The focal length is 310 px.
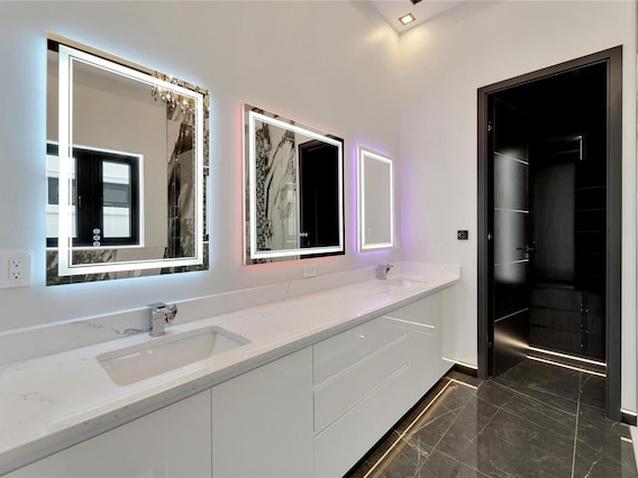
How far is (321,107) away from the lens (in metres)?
2.28

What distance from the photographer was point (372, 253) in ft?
9.06

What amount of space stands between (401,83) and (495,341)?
8.70 ft

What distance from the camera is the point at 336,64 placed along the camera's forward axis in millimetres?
2417

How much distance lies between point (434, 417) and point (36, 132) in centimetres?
264

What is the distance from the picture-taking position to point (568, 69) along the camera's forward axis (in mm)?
2258

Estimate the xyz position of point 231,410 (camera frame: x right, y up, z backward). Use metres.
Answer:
(-0.29, -0.58, -1.04)

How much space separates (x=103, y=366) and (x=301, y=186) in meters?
1.46

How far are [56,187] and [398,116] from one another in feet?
9.52

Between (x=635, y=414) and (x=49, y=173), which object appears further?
(x=635, y=414)

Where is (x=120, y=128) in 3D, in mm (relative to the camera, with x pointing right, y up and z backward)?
(-852, 475, -1328)

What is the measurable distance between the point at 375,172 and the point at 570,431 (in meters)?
2.33

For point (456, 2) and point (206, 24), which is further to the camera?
point (456, 2)

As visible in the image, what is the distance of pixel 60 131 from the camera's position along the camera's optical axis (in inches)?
45.6

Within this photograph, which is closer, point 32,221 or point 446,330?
point 32,221

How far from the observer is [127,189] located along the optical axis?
1.34 m

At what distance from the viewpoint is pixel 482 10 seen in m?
2.63

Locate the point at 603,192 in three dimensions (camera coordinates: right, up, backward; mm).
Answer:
(2979, 486, -3167)

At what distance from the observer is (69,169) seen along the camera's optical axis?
1.18m

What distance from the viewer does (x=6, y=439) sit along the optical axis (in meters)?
0.64

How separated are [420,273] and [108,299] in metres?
2.54

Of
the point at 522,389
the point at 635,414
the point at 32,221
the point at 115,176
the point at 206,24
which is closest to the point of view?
the point at 32,221

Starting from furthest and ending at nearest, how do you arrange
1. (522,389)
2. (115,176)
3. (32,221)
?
(522,389)
(115,176)
(32,221)
